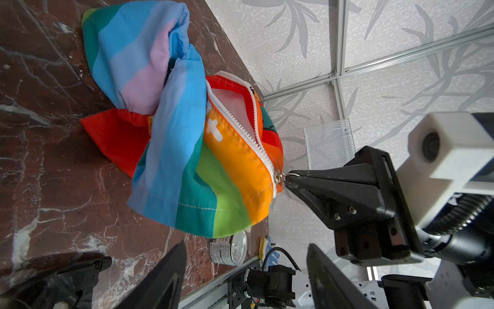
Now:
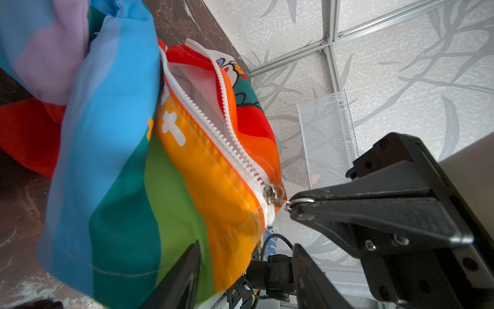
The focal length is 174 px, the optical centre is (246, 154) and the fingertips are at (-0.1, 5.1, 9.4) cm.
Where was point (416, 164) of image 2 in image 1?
[373, 167]
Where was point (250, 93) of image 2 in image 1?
[266, 116]
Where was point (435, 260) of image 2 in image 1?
[374, 229]
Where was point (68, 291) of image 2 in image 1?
[114, 251]
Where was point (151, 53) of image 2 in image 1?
[202, 81]
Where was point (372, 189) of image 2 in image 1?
[338, 175]
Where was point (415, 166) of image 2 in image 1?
[372, 167]
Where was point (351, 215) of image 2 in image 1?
[320, 187]
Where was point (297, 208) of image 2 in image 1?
[288, 178]
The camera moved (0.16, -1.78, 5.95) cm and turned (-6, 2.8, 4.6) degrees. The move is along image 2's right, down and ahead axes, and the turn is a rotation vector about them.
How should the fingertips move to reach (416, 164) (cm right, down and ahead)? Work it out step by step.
In image 1: (373, 167)
Lens distortion: small
With the camera's turn undone = (373, 167) rotated by (6, -2.8, -4.6) degrees = (360, 139)
Disparity in x = 360 - 416 = -56 px
Pixels from centre = 360 - 246 = 114 px
Depth = (focal length · move right - pixels from centre · move ahead) / disparity = (174 · 0.16 - 114 · 5.95) / (-56) = (27.84 - 678.3) / (-56) = -650.46 / (-56) = 11.6 cm
Right of the camera = (x - centre x) · depth / focal length = (416 - 246) · 11.6 / 174 = 11.3 cm
Down from the camera = (y - centre y) · depth / focal length = (164 - 154) · 11.6 / 174 = 0.7 cm
Offset = (right, down, depth) - fingertips = (11.3, 0.7, 11.6) - (-0.1, 5.1, 9.4) = (11.4, -4.4, 2.2) cm
Would the fingertips close on that exact spot? no
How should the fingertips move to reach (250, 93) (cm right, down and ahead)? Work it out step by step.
In image 1: (266, 116)
Lens distortion: small
With the camera's turn undone = (266, 116) rotated by (6, -2.8, -4.6) degrees = (254, 95)
Disparity in x = 254 - 250 = 4 px, too small to triangulate
Estimated depth ≈ 18.7 cm
Right of the camera ≈ 0.5 cm
Down from the camera ≈ -6.1 cm
Offset = (right, down, depth) - fingertips = (0.5, -6.1, 18.7) - (-0.1, 5.1, 9.4) = (0.6, -11.2, 9.3) cm
Would the fingertips close on that exact spot? no
